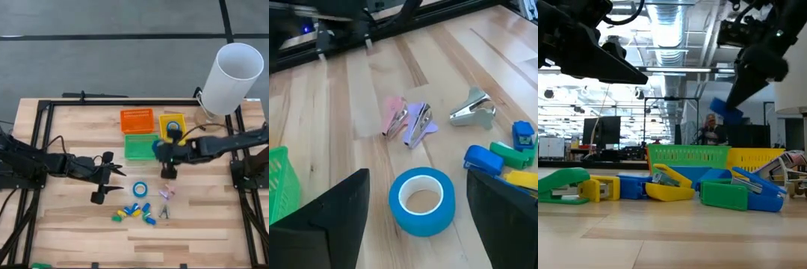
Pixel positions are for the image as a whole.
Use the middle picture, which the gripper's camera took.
Question: nearer the camera? point (x=526, y=190) or the loose roll seen at (x=421, y=198)
(1) the loose roll seen at (x=421, y=198) (2) point (x=526, y=190)
Answer: 2

Question: Which is the more distant of point (x=357, y=28) and point (x=409, y=182)?
(1) point (x=357, y=28) (2) point (x=409, y=182)
Answer: 1

Question: Looking at this photo, is point (x=313, y=137) or point (x=354, y=13) farther from where the picture was taken?
(1) point (x=354, y=13) (2) point (x=313, y=137)
Answer: 2

Question: What distance is there between point (x=354, y=13) and point (x=526, y=190)?
(1) 13 cm (2) 35 cm (3) 21 cm
Answer: 3

Question: If I drew a straight line from the loose roll seen at (x=421, y=198) to point (x=357, y=28), how long would it be?
(1) 43 cm (2) 86 cm
Answer: 1

Question: If I'm looking through this camera, how far away is point (x=476, y=172)?
(1) 10 cm (2) 15 cm (3) 7 cm
Answer: 1

